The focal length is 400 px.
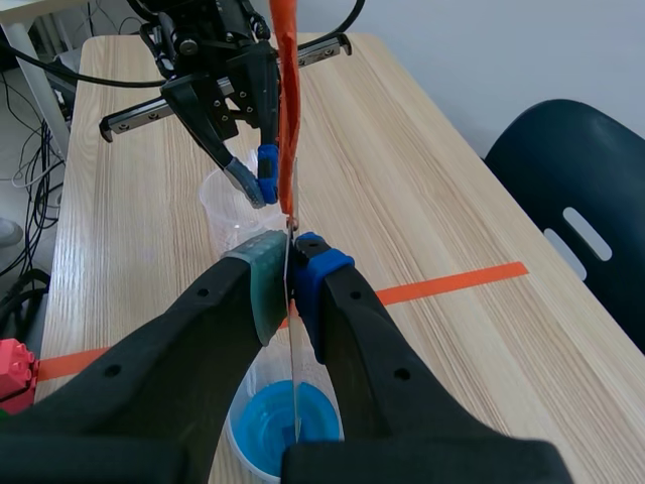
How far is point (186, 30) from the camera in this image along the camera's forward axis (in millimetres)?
227

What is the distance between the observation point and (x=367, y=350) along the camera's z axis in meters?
0.07

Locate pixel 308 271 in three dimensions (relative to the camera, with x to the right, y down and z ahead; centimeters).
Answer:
(-0.5, 0.8, 10.2)

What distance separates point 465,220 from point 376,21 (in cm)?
74.2

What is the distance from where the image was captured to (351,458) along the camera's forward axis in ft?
0.14

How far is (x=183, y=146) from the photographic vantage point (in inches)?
22.34

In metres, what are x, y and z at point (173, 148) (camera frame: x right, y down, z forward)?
(-0.222, -0.131, 0.562)

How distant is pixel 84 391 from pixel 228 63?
0.22 metres

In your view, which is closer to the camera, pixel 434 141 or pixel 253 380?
pixel 253 380

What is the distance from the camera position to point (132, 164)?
0.53 meters

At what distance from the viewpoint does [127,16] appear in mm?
1340

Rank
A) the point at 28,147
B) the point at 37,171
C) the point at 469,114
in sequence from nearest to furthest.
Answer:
the point at 469,114 → the point at 37,171 → the point at 28,147

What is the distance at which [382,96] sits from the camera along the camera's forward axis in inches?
28.24

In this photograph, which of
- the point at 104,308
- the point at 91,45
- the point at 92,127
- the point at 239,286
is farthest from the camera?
the point at 91,45

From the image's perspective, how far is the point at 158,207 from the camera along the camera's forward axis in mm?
490

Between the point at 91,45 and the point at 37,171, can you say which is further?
the point at 37,171

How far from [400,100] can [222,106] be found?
0.53m

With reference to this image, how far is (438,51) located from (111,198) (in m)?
0.86

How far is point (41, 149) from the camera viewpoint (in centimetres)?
118.8

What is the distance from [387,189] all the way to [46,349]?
1.422 feet

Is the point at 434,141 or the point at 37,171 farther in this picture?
the point at 37,171

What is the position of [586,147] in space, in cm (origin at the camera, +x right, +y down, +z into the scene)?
(40.2, -14.4, 60.9)

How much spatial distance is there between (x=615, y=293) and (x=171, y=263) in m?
0.64
